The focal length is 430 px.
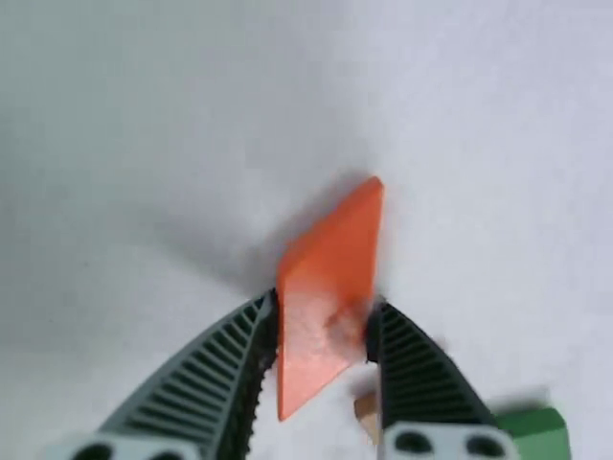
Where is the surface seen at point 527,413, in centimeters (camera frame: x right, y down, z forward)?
(7.9, 6.5, 15.0)

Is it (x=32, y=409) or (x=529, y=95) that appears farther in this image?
(x=32, y=409)

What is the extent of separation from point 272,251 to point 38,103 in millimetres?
70

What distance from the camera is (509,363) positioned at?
14.5 cm

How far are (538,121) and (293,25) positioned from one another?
2.69 inches

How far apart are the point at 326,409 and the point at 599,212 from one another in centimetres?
10.4

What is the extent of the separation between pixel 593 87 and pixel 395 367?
87mm

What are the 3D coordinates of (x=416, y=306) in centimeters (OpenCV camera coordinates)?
(3.7, 2.5, 13.5)

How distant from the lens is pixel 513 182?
12.1 cm

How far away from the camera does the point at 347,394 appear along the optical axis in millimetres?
144

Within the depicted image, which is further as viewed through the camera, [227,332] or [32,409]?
[32,409]

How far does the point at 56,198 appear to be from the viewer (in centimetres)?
11.8

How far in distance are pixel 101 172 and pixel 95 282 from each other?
0.03 metres

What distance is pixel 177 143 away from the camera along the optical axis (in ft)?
0.37

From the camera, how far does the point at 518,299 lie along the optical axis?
0.438ft

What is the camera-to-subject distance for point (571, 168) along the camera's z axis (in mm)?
121

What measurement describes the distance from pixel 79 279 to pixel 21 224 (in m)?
0.02

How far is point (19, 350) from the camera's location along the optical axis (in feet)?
0.45

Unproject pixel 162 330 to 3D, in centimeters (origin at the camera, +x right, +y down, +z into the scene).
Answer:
(-4.1, 3.2, 13.4)

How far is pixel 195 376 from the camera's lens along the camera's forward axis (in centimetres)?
9.4

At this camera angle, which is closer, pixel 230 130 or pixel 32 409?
pixel 230 130
